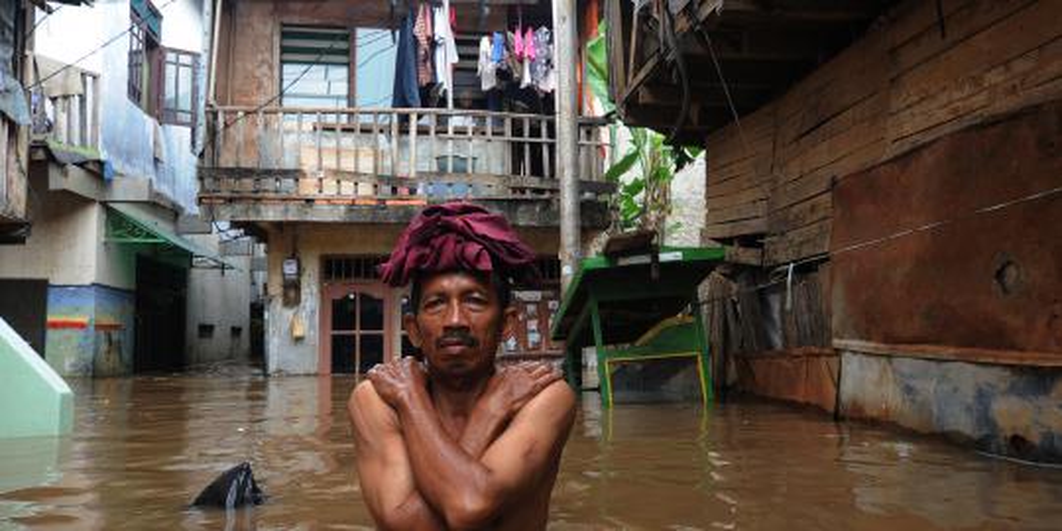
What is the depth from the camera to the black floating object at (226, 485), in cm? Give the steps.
Edges: (191, 506), (256, 479)
Actual size across the view: about 30.6 cm
Apparent size = sqrt((256 - 191)^2 + (506 - 479)^2) = 70 px
Focal length: about 910 px
Depth = focal length * actual size / apparent size = 910 * 30.6 / 70 = 397.8 cm
